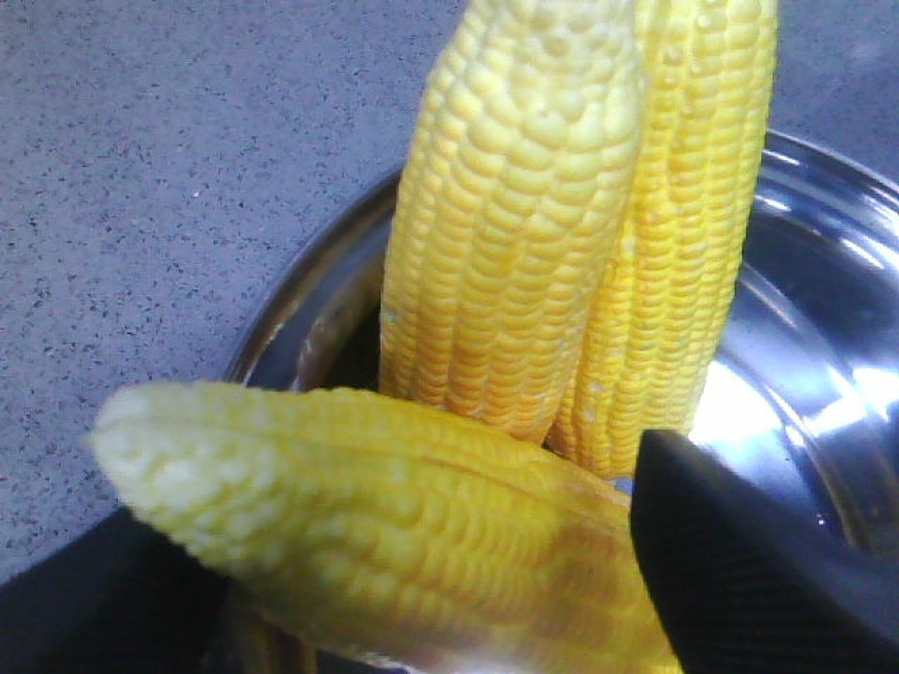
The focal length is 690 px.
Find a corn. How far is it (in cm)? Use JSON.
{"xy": [520, 169], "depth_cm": 11.3}
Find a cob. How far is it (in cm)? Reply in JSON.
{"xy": [401, 532], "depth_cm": 10.4}
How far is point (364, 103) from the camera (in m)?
0.36
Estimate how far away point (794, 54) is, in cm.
42.7
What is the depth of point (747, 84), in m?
0.14
